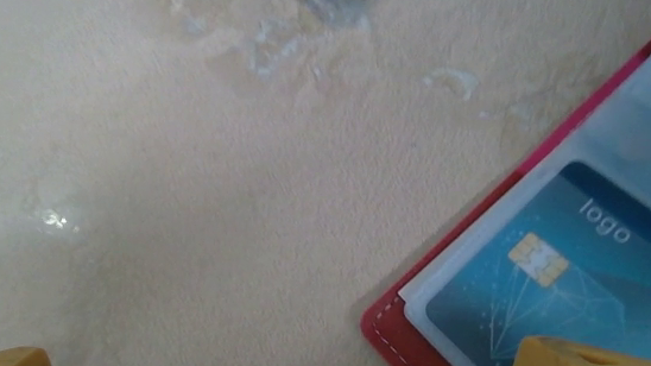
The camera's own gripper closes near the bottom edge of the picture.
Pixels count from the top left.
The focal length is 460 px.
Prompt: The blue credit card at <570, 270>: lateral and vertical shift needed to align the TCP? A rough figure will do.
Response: 67 millimeters to the right and 10 millimeters up

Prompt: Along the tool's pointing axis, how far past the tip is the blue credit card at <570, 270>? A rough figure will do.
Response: 18 millimeters

